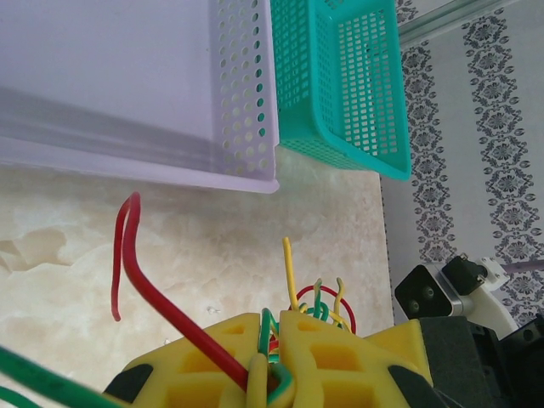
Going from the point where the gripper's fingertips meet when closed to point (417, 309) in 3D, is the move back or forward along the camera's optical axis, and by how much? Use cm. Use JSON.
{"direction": "forward", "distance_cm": 14.9}

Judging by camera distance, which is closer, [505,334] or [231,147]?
[505,334]

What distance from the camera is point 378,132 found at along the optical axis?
52.4 cm

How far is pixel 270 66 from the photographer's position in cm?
30.7

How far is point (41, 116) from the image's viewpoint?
0.761ft

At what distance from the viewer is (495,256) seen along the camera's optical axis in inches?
23.75

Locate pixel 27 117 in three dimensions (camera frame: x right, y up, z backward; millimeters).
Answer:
(-163, 61, -226)

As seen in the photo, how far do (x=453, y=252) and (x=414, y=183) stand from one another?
6.31 inches

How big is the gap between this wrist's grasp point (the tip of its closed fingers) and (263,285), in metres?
0.29

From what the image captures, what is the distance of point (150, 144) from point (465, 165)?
60.3 cm

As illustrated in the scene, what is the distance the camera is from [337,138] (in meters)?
0.34

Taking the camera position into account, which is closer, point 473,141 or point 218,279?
point 218,279

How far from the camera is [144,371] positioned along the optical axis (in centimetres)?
6.1

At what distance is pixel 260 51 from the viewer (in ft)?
1.03

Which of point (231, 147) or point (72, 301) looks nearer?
point (72, 301)

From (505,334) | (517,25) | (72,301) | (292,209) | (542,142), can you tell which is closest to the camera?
(505,334)

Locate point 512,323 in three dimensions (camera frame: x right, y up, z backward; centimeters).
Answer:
(15.3, -7.2, -20.5)

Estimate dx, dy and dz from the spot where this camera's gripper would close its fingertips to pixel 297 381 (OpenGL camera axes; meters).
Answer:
(0.005, 0.003, 0.035)

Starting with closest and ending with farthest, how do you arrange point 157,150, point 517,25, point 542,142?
point 157,150
point 542,142
point 517,25

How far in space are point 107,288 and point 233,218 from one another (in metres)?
0.15

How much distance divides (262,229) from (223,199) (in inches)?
2.59

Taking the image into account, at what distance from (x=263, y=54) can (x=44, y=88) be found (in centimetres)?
18.3

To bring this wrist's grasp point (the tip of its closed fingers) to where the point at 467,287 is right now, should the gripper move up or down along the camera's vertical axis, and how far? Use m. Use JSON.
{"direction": "down", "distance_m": 0.020}

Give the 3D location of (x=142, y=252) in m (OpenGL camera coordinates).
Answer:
(-0.103, -0.038, -0.277)

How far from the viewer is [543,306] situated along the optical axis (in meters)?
0.55

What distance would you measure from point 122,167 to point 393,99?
0.46m

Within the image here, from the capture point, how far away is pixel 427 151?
0.69 m
